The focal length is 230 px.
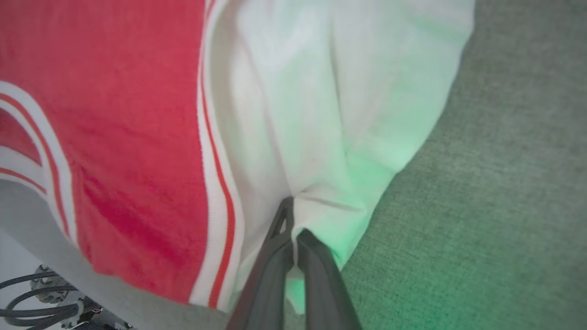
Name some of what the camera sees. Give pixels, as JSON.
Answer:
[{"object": "sleeve", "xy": [330, 91]}]

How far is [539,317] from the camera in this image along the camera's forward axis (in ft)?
0.22
